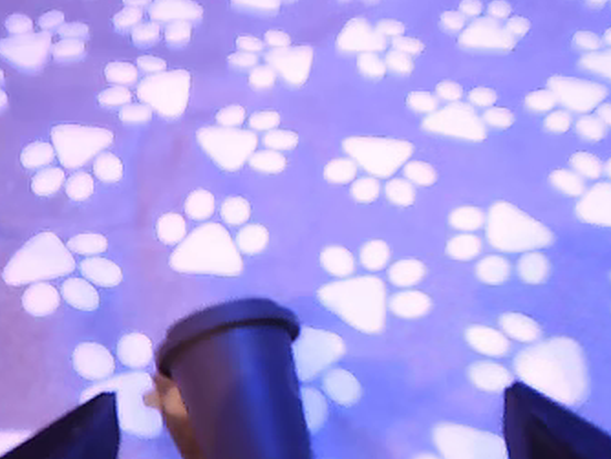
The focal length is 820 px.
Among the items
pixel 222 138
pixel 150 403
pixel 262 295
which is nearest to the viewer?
pixel 150 403

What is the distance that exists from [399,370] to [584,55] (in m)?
0.16

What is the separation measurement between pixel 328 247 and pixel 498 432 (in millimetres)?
71

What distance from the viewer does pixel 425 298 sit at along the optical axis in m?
0.23

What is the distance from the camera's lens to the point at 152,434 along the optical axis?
0.661 feet

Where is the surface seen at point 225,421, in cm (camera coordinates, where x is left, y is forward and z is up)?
(1.8, 18.2, -4.3)

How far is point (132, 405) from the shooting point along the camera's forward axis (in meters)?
0.21

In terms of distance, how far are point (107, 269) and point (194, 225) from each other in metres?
0.03

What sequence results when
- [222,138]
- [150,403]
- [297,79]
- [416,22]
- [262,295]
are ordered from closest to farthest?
[150,403] < [262,295] < [222,138] < [297,79] < [416,22]

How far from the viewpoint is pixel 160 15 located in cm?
31.0

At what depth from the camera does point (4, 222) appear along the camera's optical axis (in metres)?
0.24

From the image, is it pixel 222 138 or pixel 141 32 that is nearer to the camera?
pixel 222 138

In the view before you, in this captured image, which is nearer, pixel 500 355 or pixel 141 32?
pixel 500 355

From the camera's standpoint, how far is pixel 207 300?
228 millimetres

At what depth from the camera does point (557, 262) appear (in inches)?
9.69

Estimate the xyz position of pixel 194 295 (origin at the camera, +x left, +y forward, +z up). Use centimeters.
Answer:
(3.1, 22.9, -1.8)

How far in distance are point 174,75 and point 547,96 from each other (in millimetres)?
131

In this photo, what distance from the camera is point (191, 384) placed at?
0.19 metres

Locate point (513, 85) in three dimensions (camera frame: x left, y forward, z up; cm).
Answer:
(-7.4, 29.7, 5.2)

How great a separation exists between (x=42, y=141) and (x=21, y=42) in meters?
0.05

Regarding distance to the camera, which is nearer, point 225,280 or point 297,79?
point 225,280

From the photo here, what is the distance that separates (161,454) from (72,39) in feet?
0.54

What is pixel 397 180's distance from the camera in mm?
263
